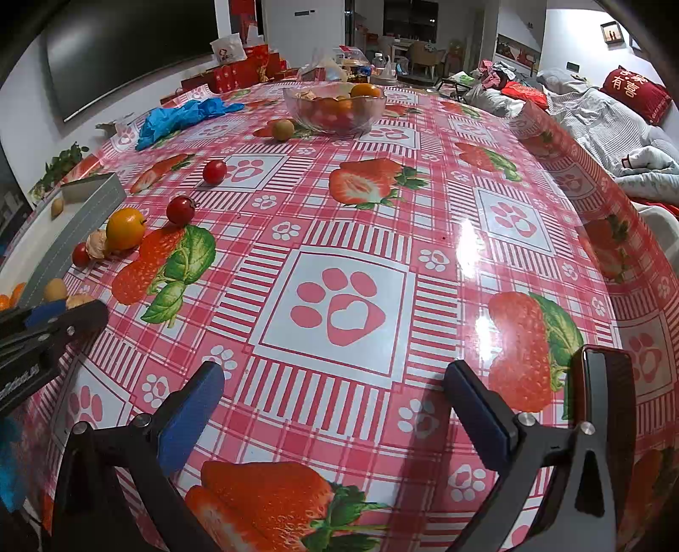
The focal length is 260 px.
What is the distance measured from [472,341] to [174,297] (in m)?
0.170

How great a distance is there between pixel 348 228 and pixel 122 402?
0.573 feet

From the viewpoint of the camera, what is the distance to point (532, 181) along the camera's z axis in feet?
0.736

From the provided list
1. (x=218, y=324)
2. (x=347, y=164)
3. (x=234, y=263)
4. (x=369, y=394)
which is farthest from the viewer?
(x=347, y=164)

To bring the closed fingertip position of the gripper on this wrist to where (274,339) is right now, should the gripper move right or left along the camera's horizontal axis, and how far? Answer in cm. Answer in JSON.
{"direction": "left", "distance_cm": 2.9}

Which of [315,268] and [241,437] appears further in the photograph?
[315,268]

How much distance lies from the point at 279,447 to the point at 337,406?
31 millimetres

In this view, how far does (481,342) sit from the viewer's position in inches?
4.66

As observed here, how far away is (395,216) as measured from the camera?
0.572 ft

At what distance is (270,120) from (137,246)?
0.259 metres

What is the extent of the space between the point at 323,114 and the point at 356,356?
0.840 ft

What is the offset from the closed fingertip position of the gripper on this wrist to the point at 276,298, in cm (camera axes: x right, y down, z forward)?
(-3.1, -3.2, 0.7)

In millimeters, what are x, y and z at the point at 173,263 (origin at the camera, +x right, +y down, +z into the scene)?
(-109, -18, 154)

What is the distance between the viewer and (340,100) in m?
0.222

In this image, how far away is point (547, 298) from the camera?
133 millimetres

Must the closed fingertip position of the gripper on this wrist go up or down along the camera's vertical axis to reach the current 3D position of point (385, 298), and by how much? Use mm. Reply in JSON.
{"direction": "up", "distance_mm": 32}

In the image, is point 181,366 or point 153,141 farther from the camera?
point 153,141

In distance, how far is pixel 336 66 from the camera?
536 millimetres

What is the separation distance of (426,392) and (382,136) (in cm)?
27.6

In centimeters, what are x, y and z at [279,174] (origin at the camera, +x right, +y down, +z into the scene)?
(-4.7, -10.2, 21.1)

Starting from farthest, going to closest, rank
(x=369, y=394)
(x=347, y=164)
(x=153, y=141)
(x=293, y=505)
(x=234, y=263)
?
(x=153, y=141) > (x=347, y=164) > (x=234, y=263) > (x=369, y=394) > (x=293, y=505)

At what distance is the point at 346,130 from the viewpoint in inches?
10.07

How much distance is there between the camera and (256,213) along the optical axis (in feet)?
0.587

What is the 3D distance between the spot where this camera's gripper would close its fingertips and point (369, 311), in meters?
0.032

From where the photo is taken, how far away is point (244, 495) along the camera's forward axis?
77 mm

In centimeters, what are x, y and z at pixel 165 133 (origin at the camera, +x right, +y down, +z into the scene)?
(-29.1, -27.2, 32.3)

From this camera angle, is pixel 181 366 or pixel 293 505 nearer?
pixel 293 505
